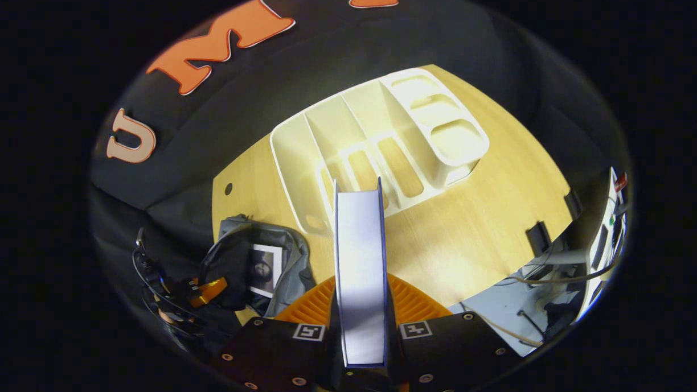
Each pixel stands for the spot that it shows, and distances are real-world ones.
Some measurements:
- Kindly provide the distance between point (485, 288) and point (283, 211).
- 543 millimetres
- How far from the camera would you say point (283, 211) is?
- 494 millimetres
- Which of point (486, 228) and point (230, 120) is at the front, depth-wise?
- Point (486, 228)
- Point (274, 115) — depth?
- 556 millimetres
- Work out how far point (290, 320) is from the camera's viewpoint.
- 76 millimetres
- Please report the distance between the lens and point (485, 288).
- 264 millimetres
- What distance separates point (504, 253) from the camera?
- 272 millimetres
